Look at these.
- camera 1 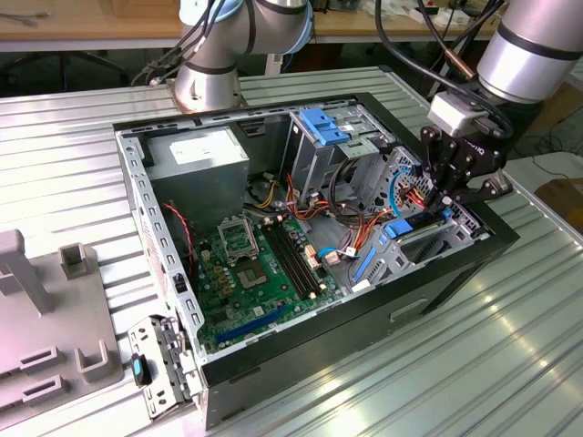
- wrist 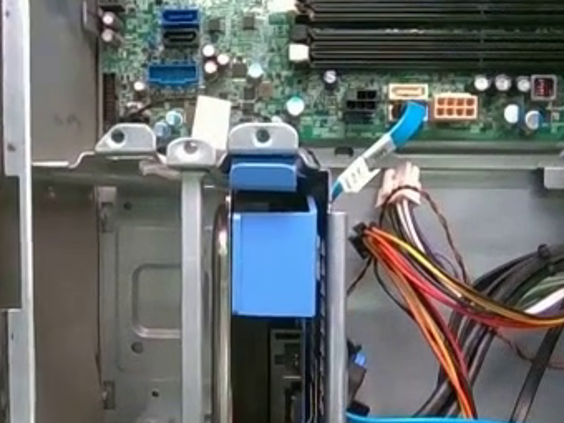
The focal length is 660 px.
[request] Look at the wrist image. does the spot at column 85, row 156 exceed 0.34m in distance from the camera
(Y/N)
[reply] N
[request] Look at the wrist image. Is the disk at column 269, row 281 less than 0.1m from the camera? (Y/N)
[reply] N
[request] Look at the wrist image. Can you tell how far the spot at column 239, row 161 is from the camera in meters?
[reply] Somewhere near 0.167m.
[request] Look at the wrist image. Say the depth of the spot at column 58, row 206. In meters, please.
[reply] The camera is 0.254m from the spot at column 58, row 206.
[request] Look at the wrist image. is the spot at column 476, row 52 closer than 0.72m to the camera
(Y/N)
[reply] Y
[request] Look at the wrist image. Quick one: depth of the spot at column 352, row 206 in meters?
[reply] The spot at column 352, row 206 sits about 0.322m away.
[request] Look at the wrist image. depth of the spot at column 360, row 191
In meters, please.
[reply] Around 0.321m.
